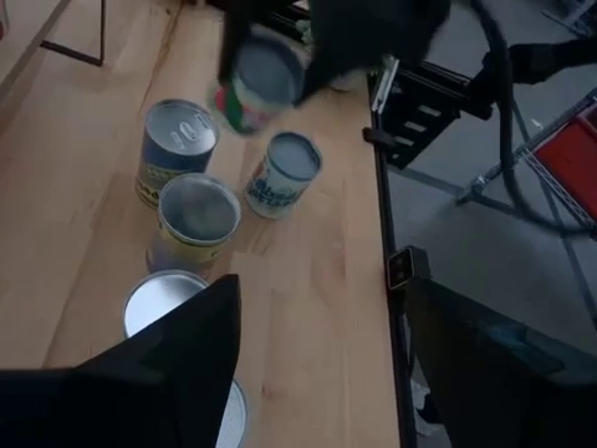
(1) Work out how far the spot at pixel [362, 37] is from the camera's viewpoint.
(a) 22.2 centimeters
(b) 12.0 centimeters
(c) 41.1 centimeters
(d) 6.5 centimeters
Solution: (a) 22.2 centimeters
(2) Work out how far the spot at pixel [85, 291] is from the camera's viewpoint.
(a) 35.6 centimeters
(b) 57.4 centimeters
Solution: (a) 35.6 centimeters
(3) Work out how far the spot at pixel [45, 219] is from the camera's viewpoint.
(a) 79.2 centimeters
(b) 17.5 centimeters
(c) 168.3 centimeters
(d) 37.3 centimeters
Solution: (d) 37.3 centimeters
(4) Work out how far the spot at pixel [464, 422] is from the camera's viewpoint.
(a) 11.1 centimeters
(b) 7.9 centimeters
(c) 5.6 centimeters
(d) 4.0 centimeters
Solution: (b) 7.9 centimeters
(5) Work out how far the spot at pixel [105, 314] is from the camera's viewpoint.
(a) 137.3 centimeters
(b) 69.7 centimeters
(c) 18.0 centimeters
(d) 35.4 centimeters
Solution: (d) 35.4 centimeters
